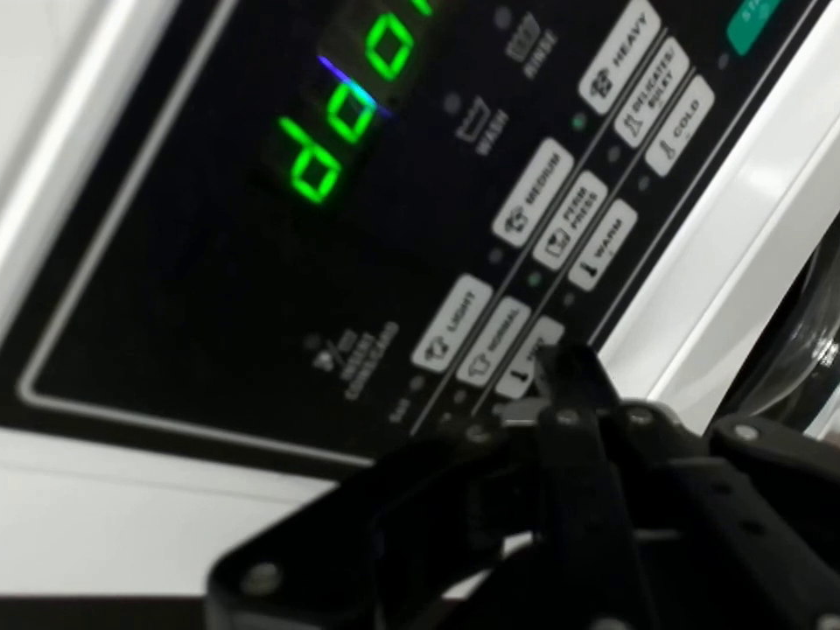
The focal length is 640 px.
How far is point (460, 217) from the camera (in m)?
0.135
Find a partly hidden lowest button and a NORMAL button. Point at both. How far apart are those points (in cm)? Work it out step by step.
Partly hidden lowest button: at (525, 372), depth ≈ 17.0 cm
NORMAL button: at (494, 341), depth ≈ 15.8 cm
Gap across the image ≈ 1.2 cm
Depth gap = 17.0 - 15.8 = 1.2 cm
Straight-line distance = √(gap across the image² + depth gap²) = √(1.2² + 1.2²) = 1.7 cm
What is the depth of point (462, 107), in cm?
12.3
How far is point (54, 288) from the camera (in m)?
0.099
